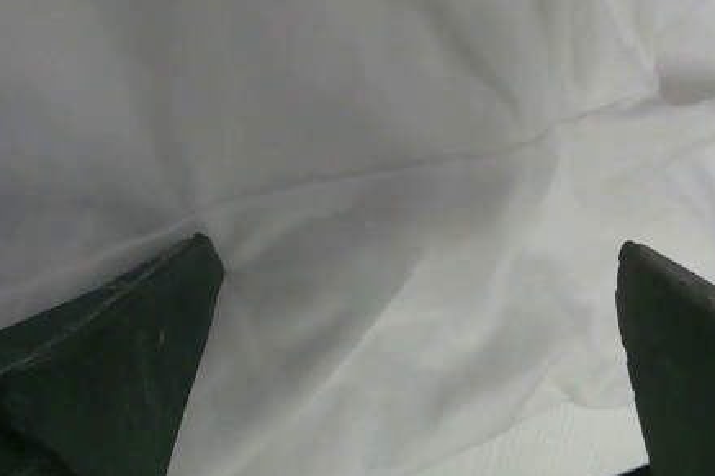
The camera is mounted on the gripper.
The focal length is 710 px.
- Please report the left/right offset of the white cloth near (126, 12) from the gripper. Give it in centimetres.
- Left 5.1 centimetres
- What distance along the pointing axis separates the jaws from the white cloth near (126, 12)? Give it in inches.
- 0.9 inches
